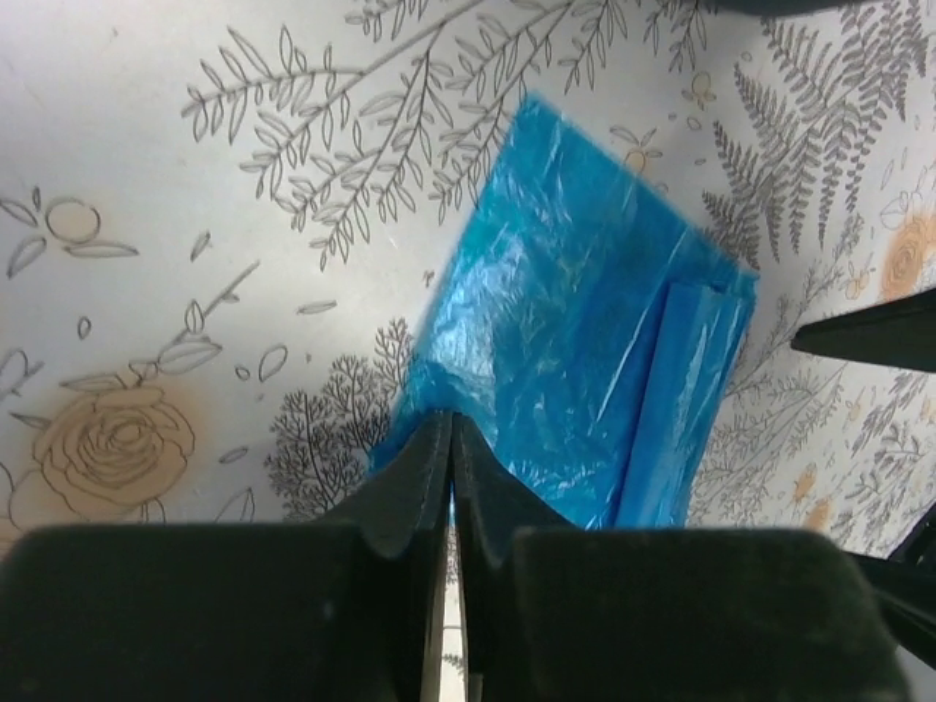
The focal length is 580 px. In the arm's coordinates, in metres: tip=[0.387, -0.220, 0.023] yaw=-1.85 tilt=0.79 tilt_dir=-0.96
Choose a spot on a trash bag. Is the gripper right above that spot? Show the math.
Trash bag: at (585, 351)
Where the gripper would land: (443, 420)
Error right in the image ≈ 0.051 m
Error up in the image ≈ 0.011 m
Image right, in the arm's axes = (cos(yaw), sin(yaw)) = (cos(-1.85), sin(-1.85)) = (-0.276, -0.961)
Image up, in the arm's axes = (-sin(yaw), cos(yaw)) = (0.961, -0.276)
Move = error right × image right + error up × image up = 0.051 × (-0.276, -0.961) + 0.011 × (0.961, -0.276) = (-0.004, -0.052) m
Goal = tip + move = (0.387, -0.220) + (-0.004, -0.052) = (0.383, -0.272) m
Distance to move = √((-0.004)² + (-0.052)²) = 0.052 m
Lined up (within 0.02 m)? 0.052 ≥ 0.02, so no
